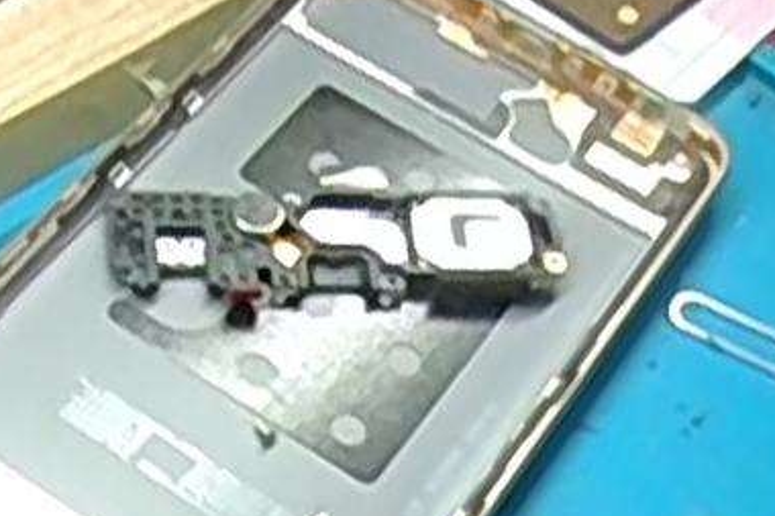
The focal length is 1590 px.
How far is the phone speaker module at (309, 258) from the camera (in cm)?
23.4
